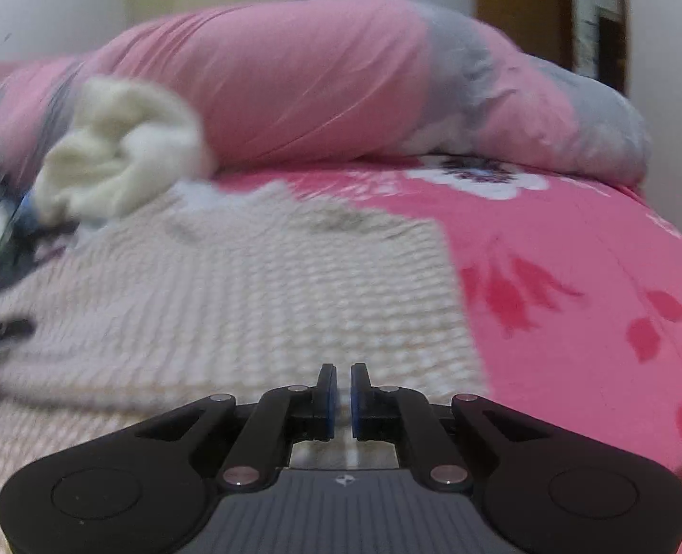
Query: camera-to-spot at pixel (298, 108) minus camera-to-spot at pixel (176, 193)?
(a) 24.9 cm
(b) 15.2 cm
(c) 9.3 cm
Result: c
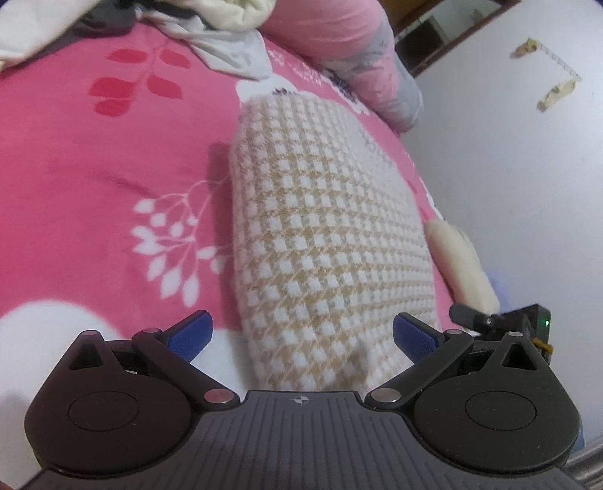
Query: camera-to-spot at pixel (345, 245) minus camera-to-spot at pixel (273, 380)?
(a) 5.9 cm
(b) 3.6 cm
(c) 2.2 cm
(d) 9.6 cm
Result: b
